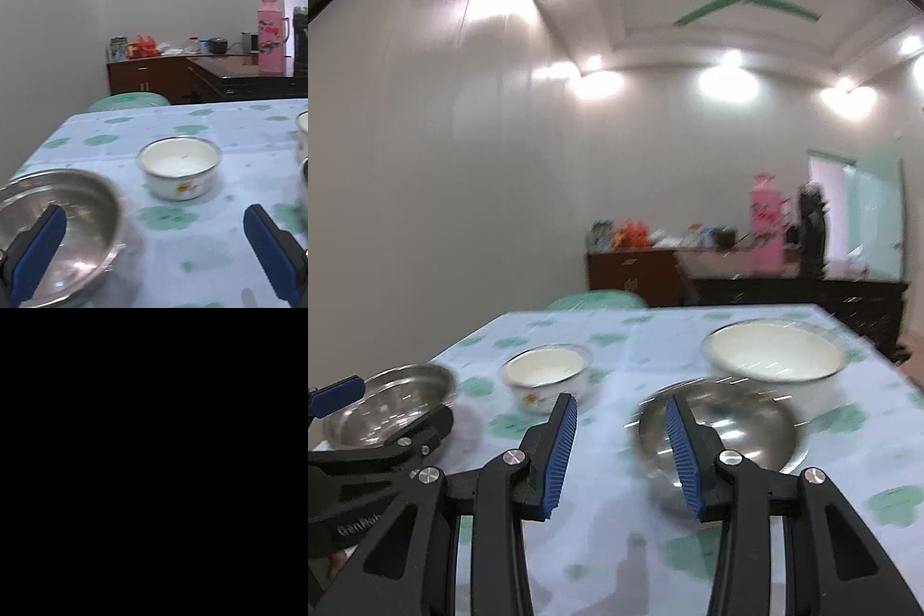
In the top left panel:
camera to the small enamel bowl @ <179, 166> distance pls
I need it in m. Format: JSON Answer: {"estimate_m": 0.348}
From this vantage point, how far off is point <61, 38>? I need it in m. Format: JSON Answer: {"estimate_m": 1.209}
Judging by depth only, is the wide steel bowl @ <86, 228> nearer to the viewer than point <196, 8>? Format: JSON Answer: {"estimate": true}
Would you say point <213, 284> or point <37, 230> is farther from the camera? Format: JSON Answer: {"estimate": "point <213, 284>"}
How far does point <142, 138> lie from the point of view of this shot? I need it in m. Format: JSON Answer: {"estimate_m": 0.454}
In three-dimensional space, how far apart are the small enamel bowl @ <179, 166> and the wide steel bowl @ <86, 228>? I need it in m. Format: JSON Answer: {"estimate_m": 0.170}
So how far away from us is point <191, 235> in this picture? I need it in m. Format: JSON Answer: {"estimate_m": 0.230}
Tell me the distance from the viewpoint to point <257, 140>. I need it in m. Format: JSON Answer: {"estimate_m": 0.400}
